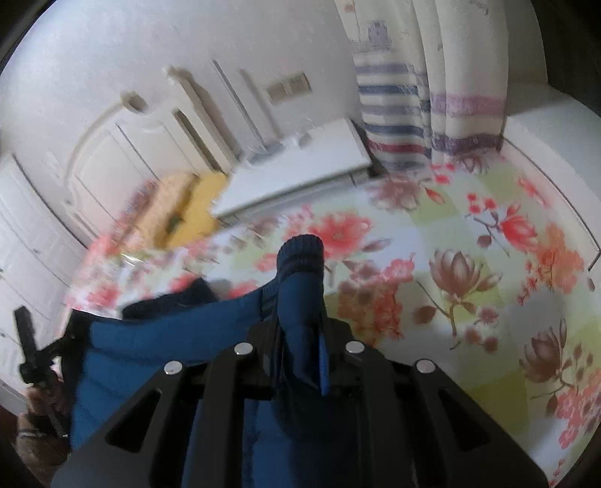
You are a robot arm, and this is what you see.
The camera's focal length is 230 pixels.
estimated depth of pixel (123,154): 90 cm.
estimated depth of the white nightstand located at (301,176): 67 cm.
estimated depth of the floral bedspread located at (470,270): 17 cm.
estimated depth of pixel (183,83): 68 cm.
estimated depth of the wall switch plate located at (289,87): 77 cm.
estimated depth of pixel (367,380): 6 cm.
